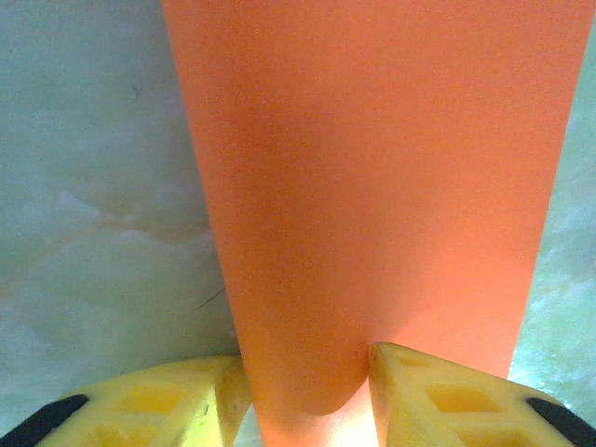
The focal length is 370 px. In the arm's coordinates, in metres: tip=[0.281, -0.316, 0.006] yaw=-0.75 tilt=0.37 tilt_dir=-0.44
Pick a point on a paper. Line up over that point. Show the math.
Paper: at (373, 169)
Going straight down, the gripper lands at: (302, 337)
Error right in the picture: about 0.014 m
Error up in the picture: about 0.046 m
Picture right, in the arm's axes = (cos(yaw), sin(yaw)) = (cos(-0.75), sin(-0.75)) = (0.732, -0.682)
Picture up, in the arm's axes = (-sin(yaw), cos(yaw)) = (0.682, 0.732)
Move = error right * picture right + error up * picture up = 0.014 * (0.732, -0.682) + 0.046 * (0.682, 0.732) = (0.042, 0.024) m
Target = tip + move = (0.281, -0.316) + (0.042, 0.024) = (0.323, -0.292) m
Length of the move = sqrt(0.042^2 + 0.024^2) = 0.048 m
Lined up already (within 0.02 m)? 0.048 >= 0.02, so no
